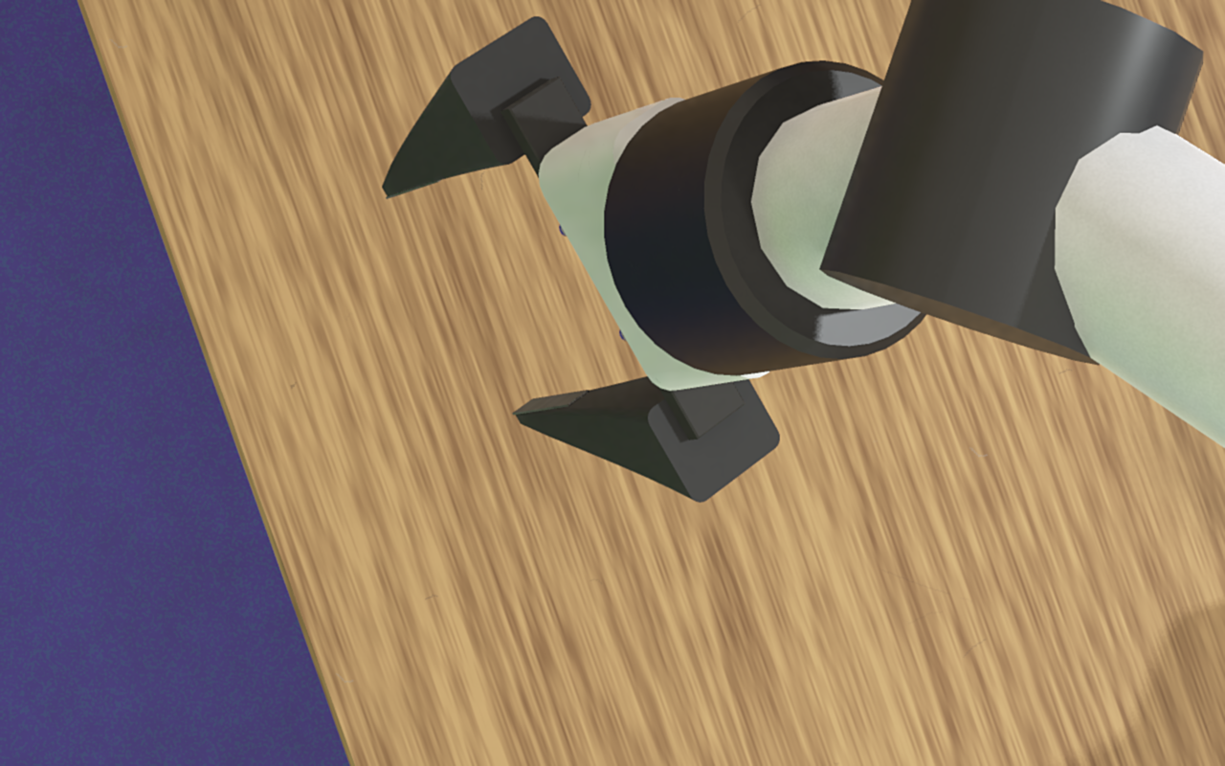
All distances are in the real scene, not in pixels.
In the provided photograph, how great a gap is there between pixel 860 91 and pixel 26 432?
1093 mm

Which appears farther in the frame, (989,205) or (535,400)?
(535,400)

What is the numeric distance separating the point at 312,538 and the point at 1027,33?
1.491ft

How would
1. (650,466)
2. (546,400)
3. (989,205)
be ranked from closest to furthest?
(989,205) → (650,466) → (546,400)

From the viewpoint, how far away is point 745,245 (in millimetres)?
683

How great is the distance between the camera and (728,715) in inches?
39.15

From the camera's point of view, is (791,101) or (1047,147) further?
(791,101)

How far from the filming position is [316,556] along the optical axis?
0.99 metres

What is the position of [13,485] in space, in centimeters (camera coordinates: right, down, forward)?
(-36.2, 6.2, 170.8)

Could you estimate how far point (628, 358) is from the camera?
39.12 inches

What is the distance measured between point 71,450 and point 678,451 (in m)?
0.97

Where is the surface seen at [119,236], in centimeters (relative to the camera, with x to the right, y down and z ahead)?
(-29.8, -8.8, 170.7)

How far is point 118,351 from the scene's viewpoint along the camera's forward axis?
170.8 centimetres

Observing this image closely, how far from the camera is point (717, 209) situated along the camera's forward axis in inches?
26.79

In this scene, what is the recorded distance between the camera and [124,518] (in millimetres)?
1708

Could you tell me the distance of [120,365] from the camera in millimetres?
1708

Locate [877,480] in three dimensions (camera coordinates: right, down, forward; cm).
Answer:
(9.3, 3.4, 99.4)

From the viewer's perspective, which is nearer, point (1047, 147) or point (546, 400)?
point (1047, 147)

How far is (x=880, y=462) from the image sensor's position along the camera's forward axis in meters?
0.99

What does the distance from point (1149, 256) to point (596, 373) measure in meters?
0.42

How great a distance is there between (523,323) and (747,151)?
0.32 m

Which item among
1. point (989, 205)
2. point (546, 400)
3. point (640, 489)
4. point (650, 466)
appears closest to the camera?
point (989, 205)

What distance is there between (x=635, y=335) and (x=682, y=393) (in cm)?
2.7
